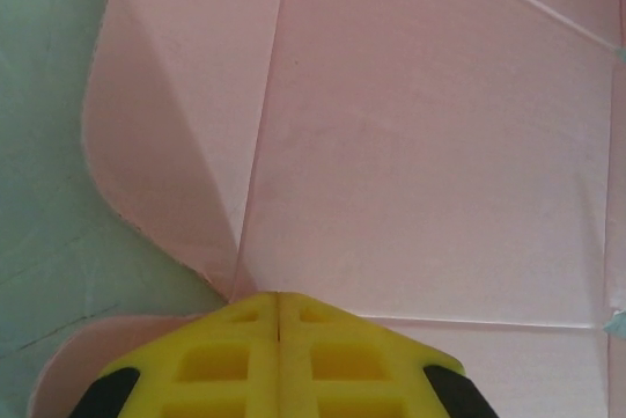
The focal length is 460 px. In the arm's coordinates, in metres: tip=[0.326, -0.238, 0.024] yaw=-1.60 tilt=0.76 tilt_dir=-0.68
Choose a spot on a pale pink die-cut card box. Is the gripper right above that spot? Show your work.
Pale pink die-cut card box: at (359, 96)
Spot straight below the gripper: (262, 313)
Gap right in the image ≈ 0.027 m
Gap up in the image ≈ 0.051 m
Image right, in the arm's axes = (cos(yaw), sin(yaw)) = (cos(-1.60), sin(-1.60)) = (-0.029, -1.000)
Image up, in the arm's axes = (-sin(yaw), cos(yaw)) = (1.000, -0.029)
Move = gap right * image right + gap up * image up = 0.027 * (-0.029, -1.000) + 0.051 * (1.000, -0.029) = (0.050, -0.028) m
Target = tip + move = (0.326, -0.238) + (0.050, -0.028) = (0.376, -0.266) m
Length of the move = sqrt(0.050^2 + (-0.028)^2) = 0.057 m
Lined up (within 0.02 m)? 0.057 >= 0.02, so no
